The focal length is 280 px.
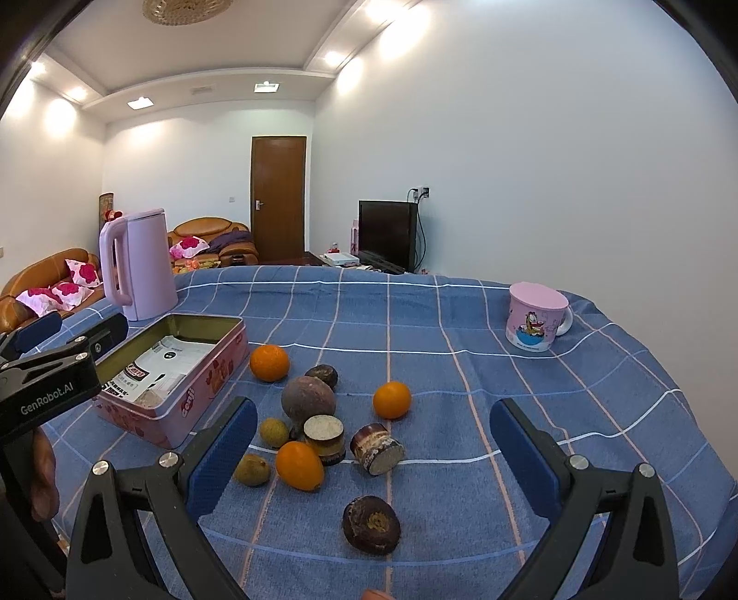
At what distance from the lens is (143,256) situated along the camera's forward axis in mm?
404

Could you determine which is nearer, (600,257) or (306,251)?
(600,257)

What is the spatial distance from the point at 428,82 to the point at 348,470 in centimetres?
206.4

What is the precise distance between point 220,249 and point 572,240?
3.513m

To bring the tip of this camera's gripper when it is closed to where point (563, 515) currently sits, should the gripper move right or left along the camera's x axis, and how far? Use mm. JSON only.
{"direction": "right", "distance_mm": 42}

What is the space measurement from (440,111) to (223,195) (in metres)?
3.459

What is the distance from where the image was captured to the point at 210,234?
3270 millimetres

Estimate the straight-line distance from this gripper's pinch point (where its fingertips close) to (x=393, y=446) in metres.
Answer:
0.087

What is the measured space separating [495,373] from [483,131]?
53.48 inches

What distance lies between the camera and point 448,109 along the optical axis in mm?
1302

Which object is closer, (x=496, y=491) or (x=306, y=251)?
(x=496, y=491)

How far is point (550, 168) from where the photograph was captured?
0.880m

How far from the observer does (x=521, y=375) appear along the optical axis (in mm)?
328

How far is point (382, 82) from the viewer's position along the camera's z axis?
5.963 ft

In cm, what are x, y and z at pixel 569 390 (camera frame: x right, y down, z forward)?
(25.0, 9.2, 28.8)

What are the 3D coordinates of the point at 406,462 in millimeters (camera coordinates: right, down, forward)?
(28, 118, 210)

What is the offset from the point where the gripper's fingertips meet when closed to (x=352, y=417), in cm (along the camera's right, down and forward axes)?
(-2.0, 5.9, 13.2)

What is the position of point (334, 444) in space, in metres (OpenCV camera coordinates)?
(-0.029, 0.097, 0.202)

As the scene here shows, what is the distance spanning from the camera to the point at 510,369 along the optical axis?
0.341 meters

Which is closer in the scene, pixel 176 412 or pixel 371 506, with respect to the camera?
pixel 371 506

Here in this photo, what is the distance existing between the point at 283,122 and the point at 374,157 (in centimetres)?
255.8

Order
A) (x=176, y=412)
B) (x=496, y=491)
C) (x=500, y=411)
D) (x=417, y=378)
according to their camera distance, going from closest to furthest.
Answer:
(x=500, y=411) → (x=496, y=491) → (x=176, y=412) → (x=417, y=378)

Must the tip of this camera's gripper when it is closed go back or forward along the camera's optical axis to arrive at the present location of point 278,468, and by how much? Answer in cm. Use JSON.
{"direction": "forward", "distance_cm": 4.8}

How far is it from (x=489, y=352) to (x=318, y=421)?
272 mm

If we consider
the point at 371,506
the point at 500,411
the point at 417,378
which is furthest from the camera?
the point at 417,378

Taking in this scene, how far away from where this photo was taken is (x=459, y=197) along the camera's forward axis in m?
1.417

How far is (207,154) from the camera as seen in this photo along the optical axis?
3.169m
